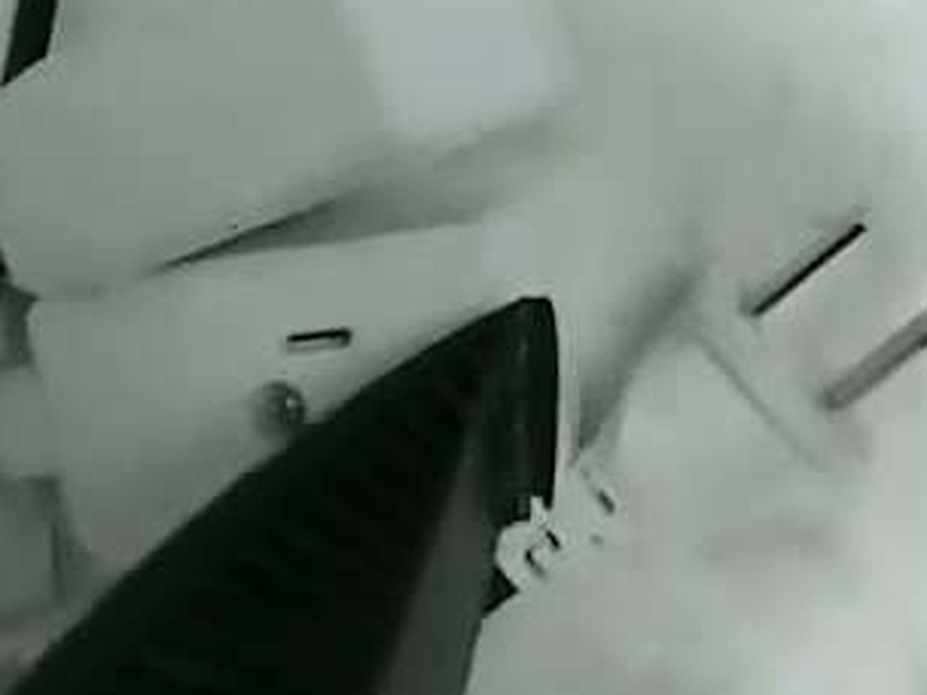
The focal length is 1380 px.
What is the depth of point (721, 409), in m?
0.154
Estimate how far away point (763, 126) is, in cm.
14.8
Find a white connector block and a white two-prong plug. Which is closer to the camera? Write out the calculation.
White connector block: at (257, 117), depth ≈ 13.0 cm
White two-prong plug: at (733, 422), depth ≈ 15.4 cm
Comparison: 13.0 < 15.4
Closer: white connector block
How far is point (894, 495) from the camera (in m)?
0.153
